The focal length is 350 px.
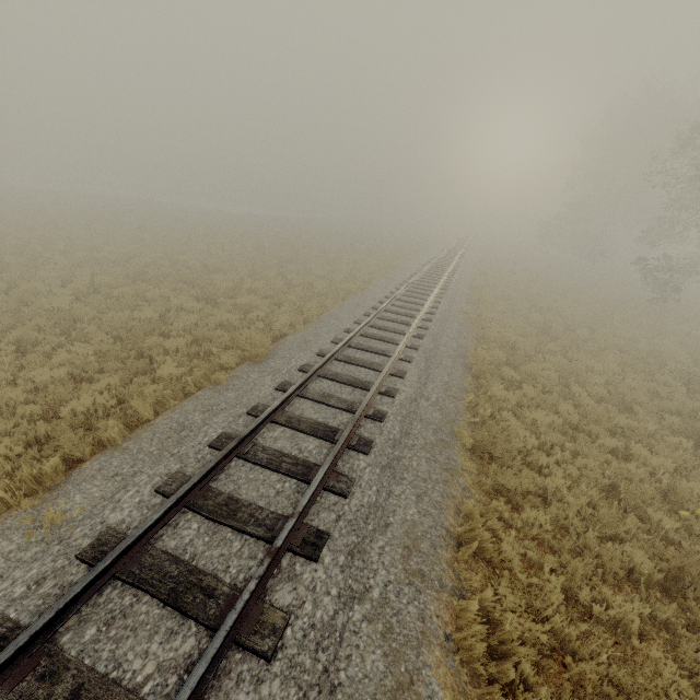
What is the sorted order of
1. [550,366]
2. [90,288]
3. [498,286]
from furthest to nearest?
[498,286] > [90,288] > [550,366]

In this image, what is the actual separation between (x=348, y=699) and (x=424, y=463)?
3.64 metres

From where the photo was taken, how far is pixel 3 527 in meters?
4.37

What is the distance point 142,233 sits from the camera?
2577cm

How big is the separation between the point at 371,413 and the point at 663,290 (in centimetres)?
2577

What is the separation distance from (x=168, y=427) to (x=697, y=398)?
607 inches

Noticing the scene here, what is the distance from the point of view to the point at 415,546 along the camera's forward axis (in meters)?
4.82

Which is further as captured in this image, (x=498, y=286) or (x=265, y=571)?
(x=498, y=286)

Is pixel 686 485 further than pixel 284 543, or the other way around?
pixel 686 485

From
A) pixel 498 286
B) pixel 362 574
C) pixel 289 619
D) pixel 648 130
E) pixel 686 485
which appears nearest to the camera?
pixel 289 619

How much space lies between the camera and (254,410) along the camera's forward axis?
687 centimetres

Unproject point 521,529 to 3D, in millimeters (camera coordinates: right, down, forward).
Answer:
(2839, 2984, 5805)

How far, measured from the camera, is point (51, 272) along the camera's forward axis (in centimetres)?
1397

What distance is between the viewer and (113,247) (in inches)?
784

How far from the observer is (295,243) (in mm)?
30484

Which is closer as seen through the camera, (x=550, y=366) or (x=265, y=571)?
(x=265, y=571)

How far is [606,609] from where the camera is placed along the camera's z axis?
4.76 metres

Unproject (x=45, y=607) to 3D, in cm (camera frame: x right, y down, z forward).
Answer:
(-305, 258, 350)

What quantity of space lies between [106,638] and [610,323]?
22854 mm

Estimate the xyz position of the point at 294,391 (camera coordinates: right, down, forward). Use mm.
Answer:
(-1179, 875, 7469)
